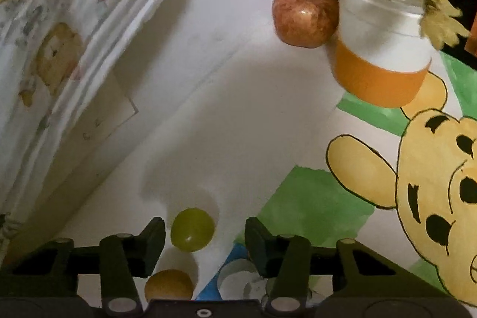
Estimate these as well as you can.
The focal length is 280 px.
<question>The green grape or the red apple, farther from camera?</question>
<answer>The red apple.</answer>
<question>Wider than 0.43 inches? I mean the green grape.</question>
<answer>Yes.</answer>
